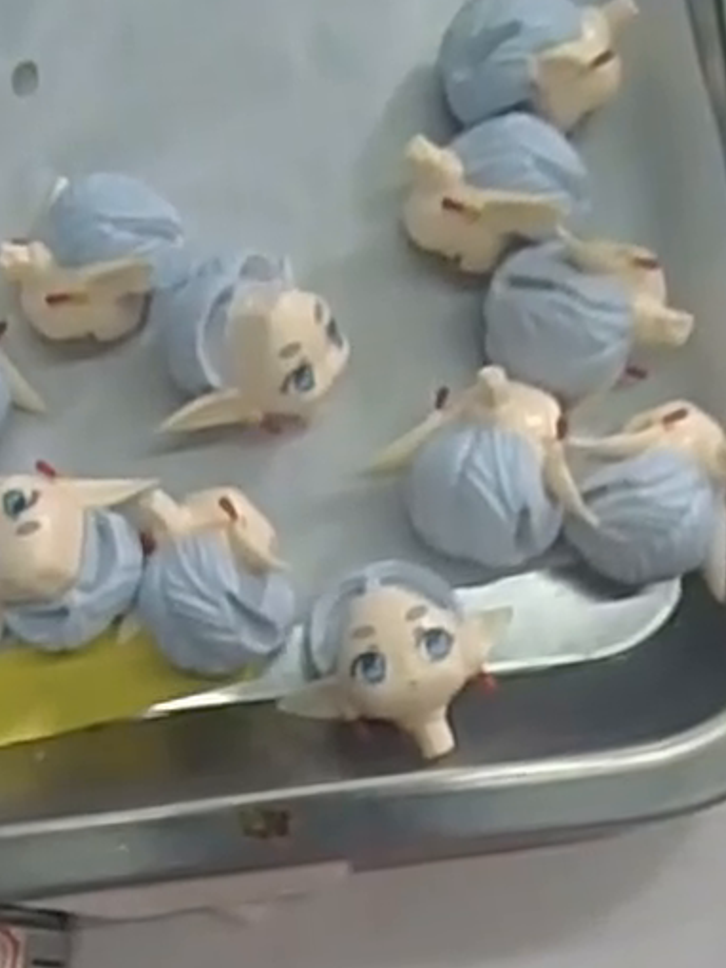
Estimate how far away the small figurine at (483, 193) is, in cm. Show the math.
Edges: (404, 195), (587, 195)
True span ≈ 2.9 cm
Span in the image = 587 − 404 = 183 px
Focal length ≈ 1390 px
Depth = focal length × true span ÷ span in the image = 1390 × 2.9 ÷ 183 = 22.0 cm
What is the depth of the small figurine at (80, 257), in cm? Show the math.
Edges: (0, 246), (179, 246)
True span ≈ 2.9 cm
Span in the image = 179 − 0 = 179 px
Depth = focal length × true span ÷ span in the image = 1390 × 2.9 ÷ 179 = 22.5 cm
